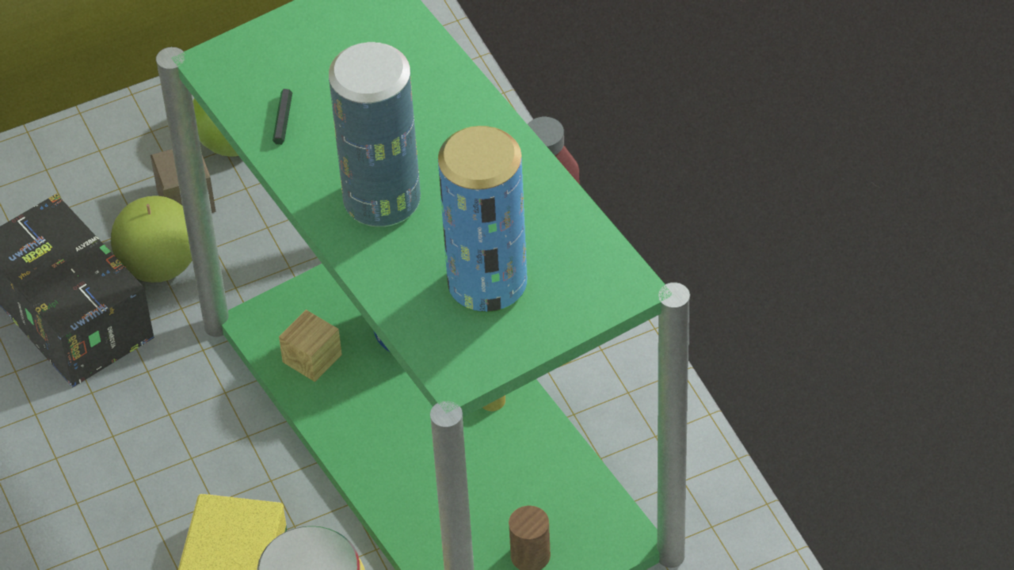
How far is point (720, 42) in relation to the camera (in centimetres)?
373.0

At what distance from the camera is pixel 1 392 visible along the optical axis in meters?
2.44

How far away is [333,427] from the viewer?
2397 millimetres

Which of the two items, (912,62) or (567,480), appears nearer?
(567,480)

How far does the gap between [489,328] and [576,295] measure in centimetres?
6.3

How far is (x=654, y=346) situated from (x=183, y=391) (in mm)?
369

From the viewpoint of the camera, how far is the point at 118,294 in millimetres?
2419

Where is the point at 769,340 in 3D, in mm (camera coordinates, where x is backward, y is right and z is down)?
(-3449, 288, 61)

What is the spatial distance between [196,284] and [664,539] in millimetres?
459

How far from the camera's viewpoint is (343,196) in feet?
6.98

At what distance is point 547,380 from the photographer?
2434 mm

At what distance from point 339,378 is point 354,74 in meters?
0.44

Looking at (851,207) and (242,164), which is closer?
(242,164)

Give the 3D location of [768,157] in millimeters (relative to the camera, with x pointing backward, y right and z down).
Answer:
(-3615, 301, -147)

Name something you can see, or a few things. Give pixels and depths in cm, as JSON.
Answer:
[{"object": "cylinder", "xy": [529, 538], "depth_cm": 227.5}, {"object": "cube", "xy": [310, 345], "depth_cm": 240.6}]

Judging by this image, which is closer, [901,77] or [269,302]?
[269,302]

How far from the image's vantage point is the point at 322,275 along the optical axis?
2.49 m

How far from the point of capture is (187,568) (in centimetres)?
229.5
